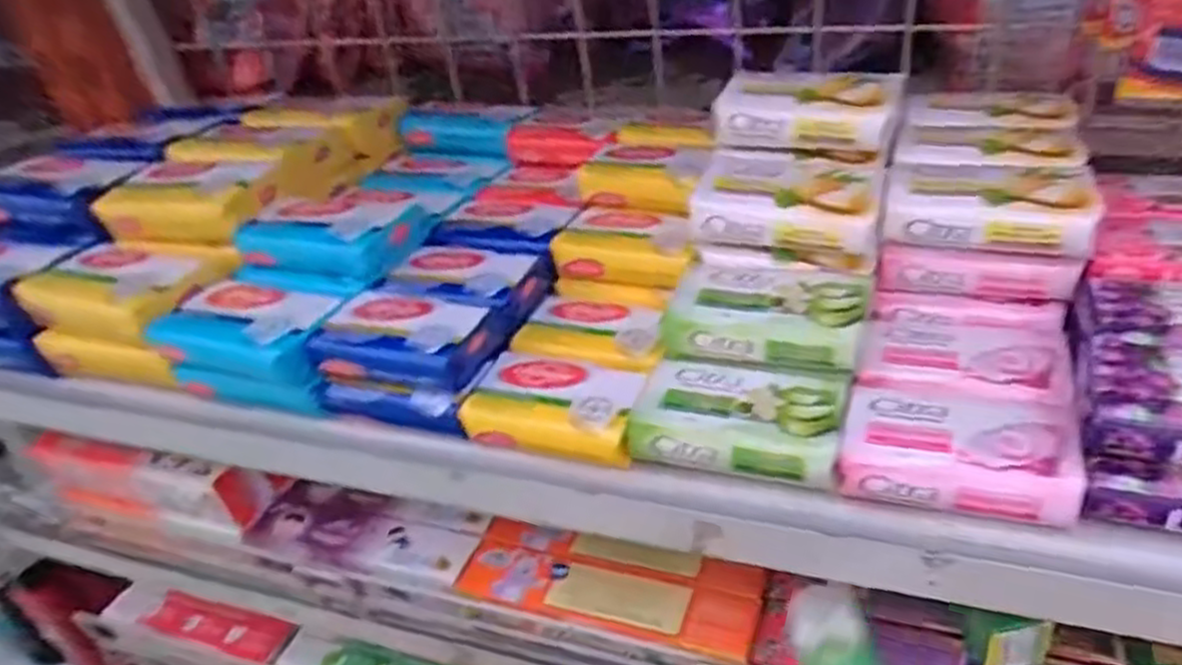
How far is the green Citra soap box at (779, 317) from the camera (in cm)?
32.7
